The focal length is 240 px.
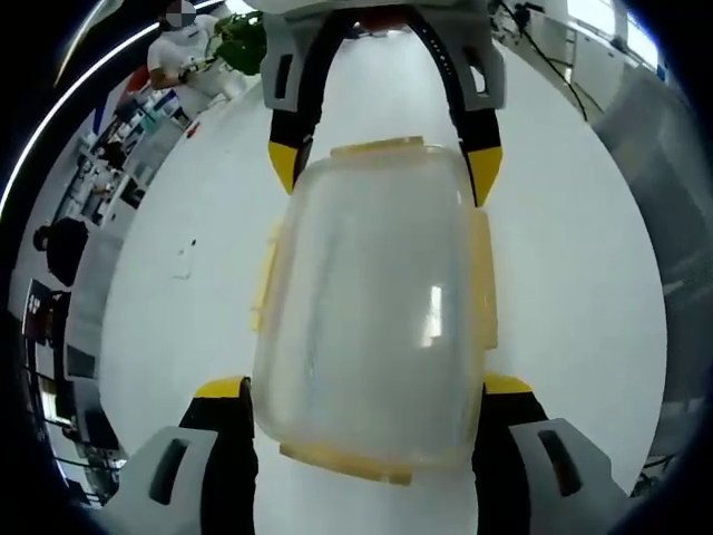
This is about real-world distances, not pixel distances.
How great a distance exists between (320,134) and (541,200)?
27.8 centimetres

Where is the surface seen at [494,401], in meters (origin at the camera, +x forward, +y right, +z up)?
(0.071, 0.051, -0.052)

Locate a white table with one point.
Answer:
(167,302)

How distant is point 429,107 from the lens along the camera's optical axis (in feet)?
0.814

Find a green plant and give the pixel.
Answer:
(245, 38)

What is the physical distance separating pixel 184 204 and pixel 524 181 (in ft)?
1.729

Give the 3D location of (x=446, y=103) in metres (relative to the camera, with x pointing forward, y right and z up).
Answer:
(0.245, 0.112, 0.220)

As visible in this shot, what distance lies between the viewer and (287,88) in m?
0.097

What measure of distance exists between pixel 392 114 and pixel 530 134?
178 mm

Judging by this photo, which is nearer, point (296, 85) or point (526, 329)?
point (296, 85)

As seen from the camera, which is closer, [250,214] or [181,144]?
[250,214]

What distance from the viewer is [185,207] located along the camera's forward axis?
34.1 centimetres

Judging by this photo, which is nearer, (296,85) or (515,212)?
(296,85)

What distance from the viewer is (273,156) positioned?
132 millimetres

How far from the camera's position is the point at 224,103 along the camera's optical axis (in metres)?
0.610

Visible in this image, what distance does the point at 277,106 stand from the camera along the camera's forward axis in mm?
105

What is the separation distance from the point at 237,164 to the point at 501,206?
1.240 feet

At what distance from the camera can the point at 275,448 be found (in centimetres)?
14.8

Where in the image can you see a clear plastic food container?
(373,302)

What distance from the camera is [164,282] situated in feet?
0.917
